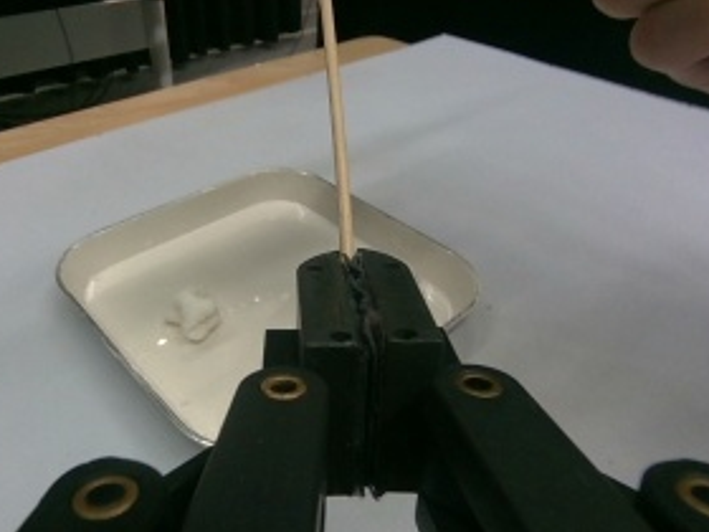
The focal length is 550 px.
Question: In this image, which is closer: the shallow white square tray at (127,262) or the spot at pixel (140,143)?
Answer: the shallow white square tray at (127,262)

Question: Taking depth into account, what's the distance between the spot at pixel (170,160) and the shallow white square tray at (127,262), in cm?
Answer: 11.1cm

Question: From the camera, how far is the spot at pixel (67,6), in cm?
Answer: 152.7cm

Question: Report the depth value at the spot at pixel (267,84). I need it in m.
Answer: 0.499m

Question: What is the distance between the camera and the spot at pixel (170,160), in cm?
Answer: 35.4cm

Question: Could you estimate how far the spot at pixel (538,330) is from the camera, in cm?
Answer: 25.6cm

